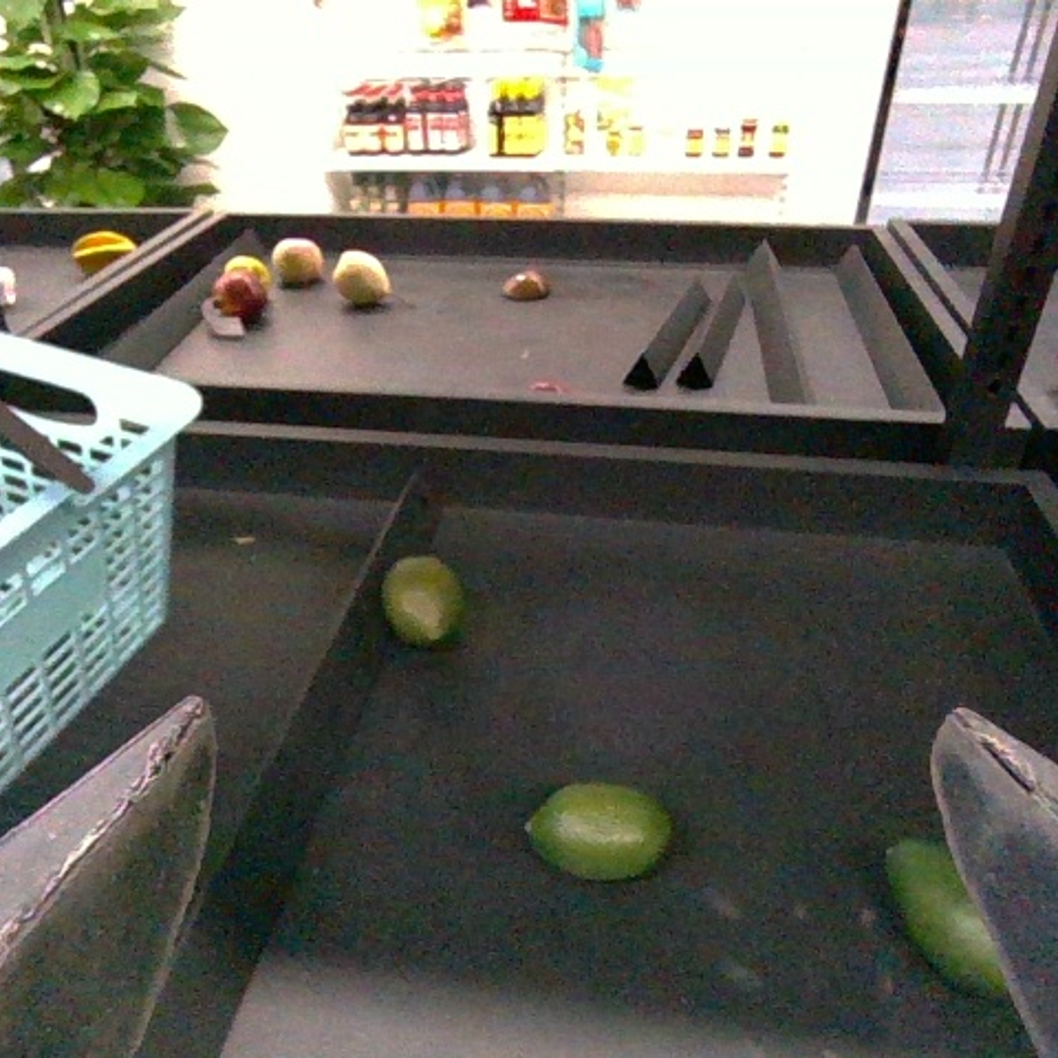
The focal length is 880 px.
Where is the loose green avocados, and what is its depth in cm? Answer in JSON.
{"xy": [600, 829], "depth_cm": 52.0}
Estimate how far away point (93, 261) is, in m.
1.536
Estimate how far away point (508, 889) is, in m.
0.531
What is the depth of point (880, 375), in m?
1.135
